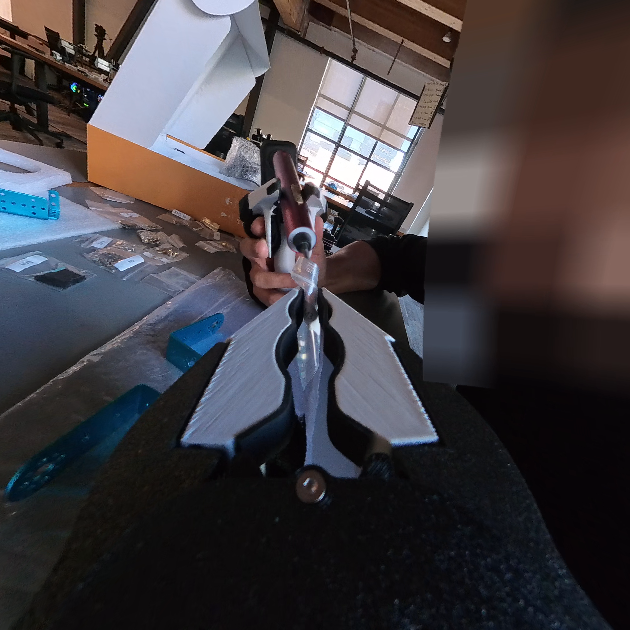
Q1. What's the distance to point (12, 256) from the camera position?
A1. 23.6 cm.

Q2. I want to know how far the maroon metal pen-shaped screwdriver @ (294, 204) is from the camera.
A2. 19.1 cm.

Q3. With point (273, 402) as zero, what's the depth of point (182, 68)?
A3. 30.8 cm.

